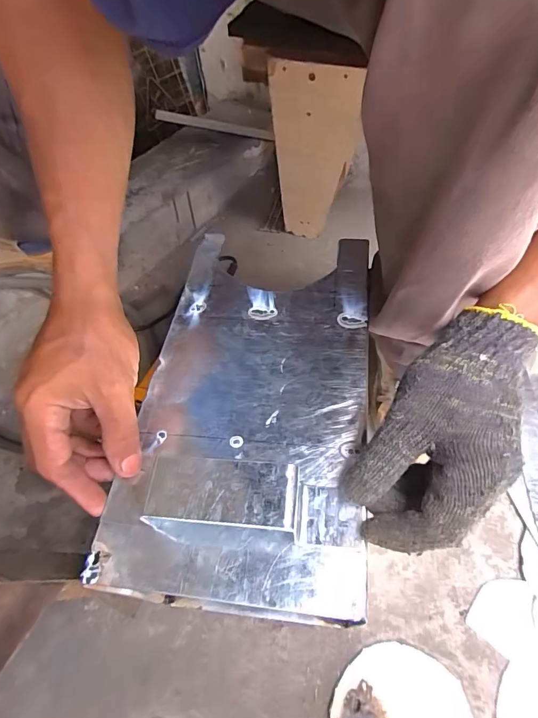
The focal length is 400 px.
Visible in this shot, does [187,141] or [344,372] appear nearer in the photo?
[344,372]

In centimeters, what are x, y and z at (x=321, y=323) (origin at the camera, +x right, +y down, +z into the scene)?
(4.9, -3.2, 35.9)

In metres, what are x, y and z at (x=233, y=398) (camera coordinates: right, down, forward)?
(-0.028, 0.032, 0.319)

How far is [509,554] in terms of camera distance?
1.302ft

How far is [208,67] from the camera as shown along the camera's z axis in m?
0.832

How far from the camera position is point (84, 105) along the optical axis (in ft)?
0.904

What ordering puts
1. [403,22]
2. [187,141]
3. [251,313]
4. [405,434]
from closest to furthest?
[403,22]
[405,434]
[251,313]
[187,141]

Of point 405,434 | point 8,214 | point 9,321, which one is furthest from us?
point 9,321

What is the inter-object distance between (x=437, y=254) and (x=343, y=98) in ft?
1.265

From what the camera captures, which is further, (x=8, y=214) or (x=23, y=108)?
(x=8, y=214)

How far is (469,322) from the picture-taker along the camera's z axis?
0.246m

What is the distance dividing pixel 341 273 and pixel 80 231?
9.12 inches

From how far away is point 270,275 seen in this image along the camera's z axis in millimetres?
695

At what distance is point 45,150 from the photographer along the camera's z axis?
270 mm

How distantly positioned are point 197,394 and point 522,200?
247mm

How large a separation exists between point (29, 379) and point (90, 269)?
8.1cm

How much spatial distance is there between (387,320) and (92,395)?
0.220 metres

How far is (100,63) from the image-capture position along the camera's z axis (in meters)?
0.276

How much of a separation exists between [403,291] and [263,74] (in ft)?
1.334

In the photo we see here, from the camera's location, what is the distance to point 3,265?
1.718 ft

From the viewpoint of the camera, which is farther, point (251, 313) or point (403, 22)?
point (251, 313)

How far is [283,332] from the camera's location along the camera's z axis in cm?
35.7

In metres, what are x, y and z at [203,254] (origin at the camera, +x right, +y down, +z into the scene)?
(-0.067, -0.109, 0.421)
